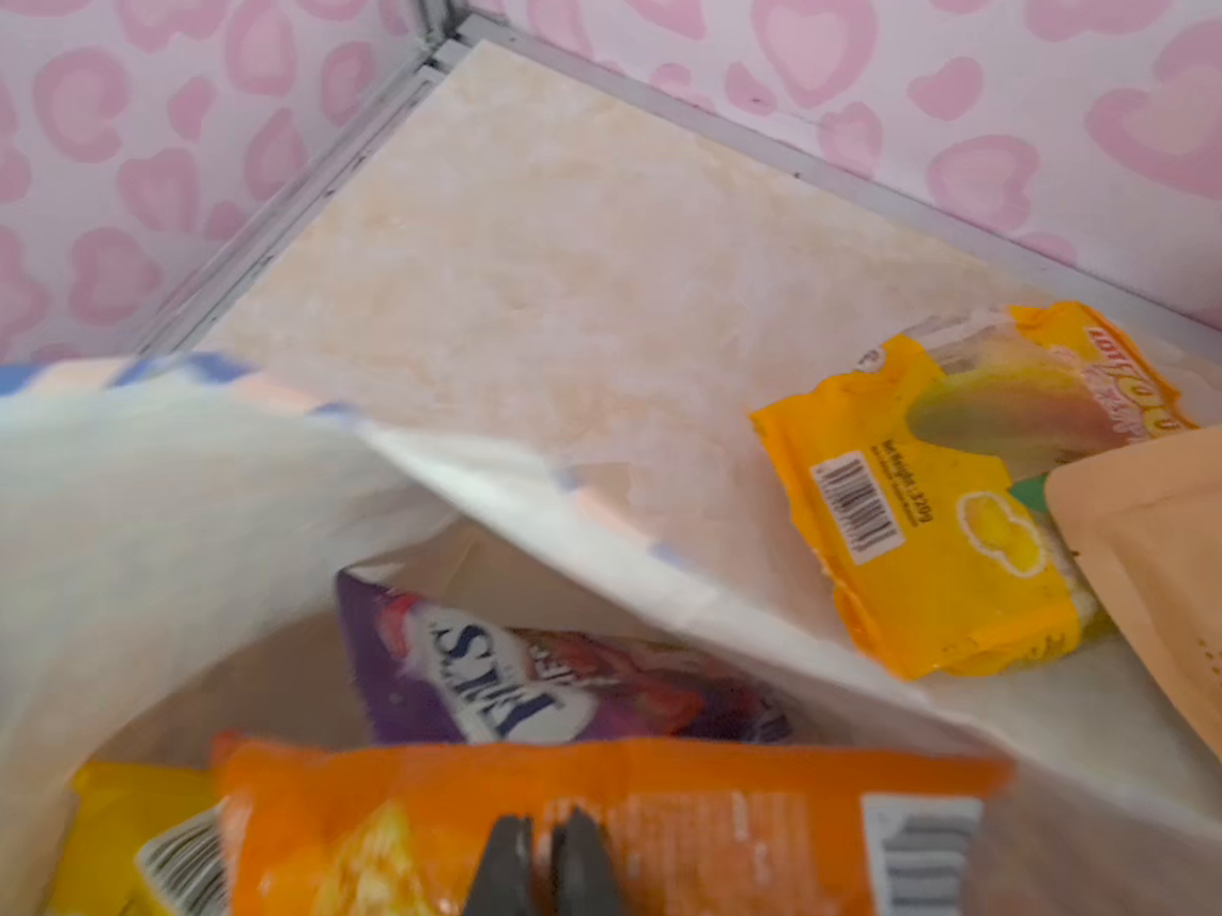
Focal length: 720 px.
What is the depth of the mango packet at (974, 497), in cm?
30.2
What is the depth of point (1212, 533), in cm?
25.2
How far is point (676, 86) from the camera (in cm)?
49.1
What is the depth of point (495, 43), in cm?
54.3
